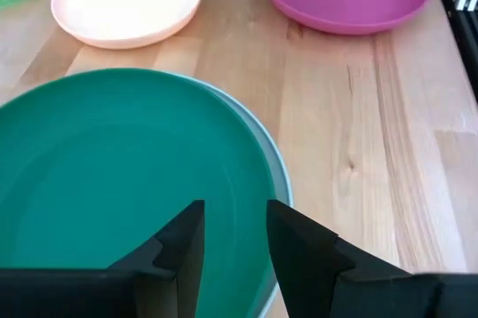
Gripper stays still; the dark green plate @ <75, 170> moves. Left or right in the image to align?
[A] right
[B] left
[A] right
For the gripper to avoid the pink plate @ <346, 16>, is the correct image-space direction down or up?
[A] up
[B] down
[B] down
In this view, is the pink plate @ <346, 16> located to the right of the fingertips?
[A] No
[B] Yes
[B] Yes
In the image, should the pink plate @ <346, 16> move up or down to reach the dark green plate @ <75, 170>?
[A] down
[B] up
[A] down
